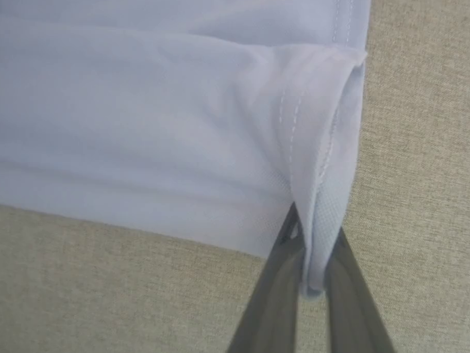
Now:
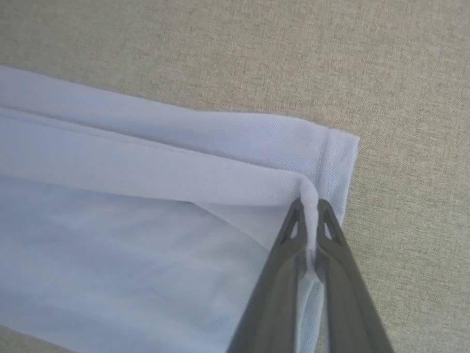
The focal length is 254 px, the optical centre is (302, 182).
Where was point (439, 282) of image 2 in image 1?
[469, 231]
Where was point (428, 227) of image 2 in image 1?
[458, 172]
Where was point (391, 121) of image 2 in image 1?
[417, 56]
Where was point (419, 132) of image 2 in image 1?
[446, 68]
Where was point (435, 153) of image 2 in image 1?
[464, 91]
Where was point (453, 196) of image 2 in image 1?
out of view
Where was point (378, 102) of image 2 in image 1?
[402, 36]
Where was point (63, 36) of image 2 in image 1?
out of view
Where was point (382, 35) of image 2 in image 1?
out of view
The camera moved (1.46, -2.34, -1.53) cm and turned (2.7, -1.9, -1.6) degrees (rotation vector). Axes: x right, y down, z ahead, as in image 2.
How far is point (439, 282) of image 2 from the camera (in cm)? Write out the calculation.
Same point in image 1: (469, 231)
Lens distortion: small
Without the rotation = (469, 231) rotated by (-2.7, 1.9, 1.6) degrees = (482, 250)
Parallax in x = 482 − 439 = 43 px
Pixels from centre = 482 − 302 = 180 px
Depth = (focal length × move right − pixels from centre × move ahead) ÷ parallax = (254 × 1.46 − 180 × (-1.53)) ÷ 43 = (370.84 − (-275.4)) ÷ 43 = 646.24 ÷ 43 = 15.0 cm
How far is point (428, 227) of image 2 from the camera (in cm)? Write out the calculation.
Same point in image 1: (458, 172)
Lens distortion: small
Without the rotation = (458, 172) rotated by (-2.7, 1.9, 1.6) degrees = (470, 188)
Parallax in x = 470 − 428 = 42 px
Pixels from centre = 470 − 302 = 168 px
Depth = (focal length × move right − pixels from centre × move ahead) ÷ parallax = (254 × 1.46 − 168 × (-1.53)) ÷ 42 = (370.84 − (-257.04)) ÷ 42 = 627.88 ÷ 42 = 14.9 cm
